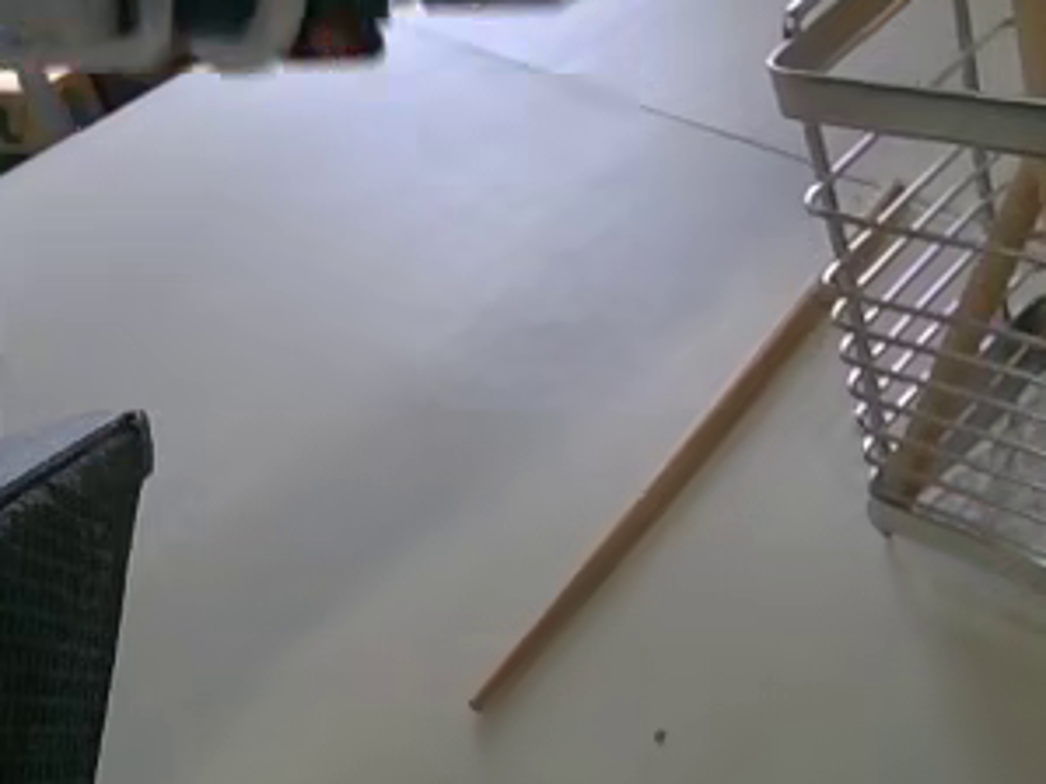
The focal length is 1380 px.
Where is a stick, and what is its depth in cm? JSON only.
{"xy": [606, 554], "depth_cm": 37.7}
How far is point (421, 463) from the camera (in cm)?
43.5
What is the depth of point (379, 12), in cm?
39.9
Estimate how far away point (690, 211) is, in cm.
49.7
